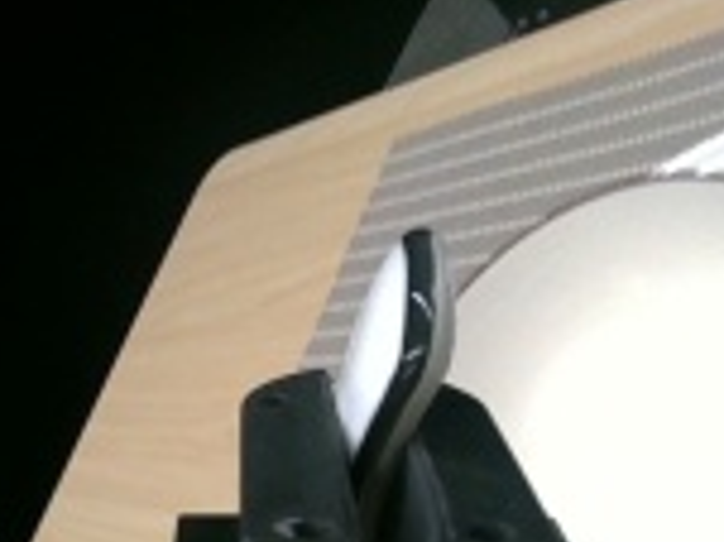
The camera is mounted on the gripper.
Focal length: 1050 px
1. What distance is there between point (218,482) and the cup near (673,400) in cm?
~26.6 centimeters
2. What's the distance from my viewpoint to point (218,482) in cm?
The camera is 43.6 centimeters from point (218,482).
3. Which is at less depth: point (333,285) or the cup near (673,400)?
The cup near (673,400) sits closer.
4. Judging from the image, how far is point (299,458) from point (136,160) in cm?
Approximately 121.5 centimeters.
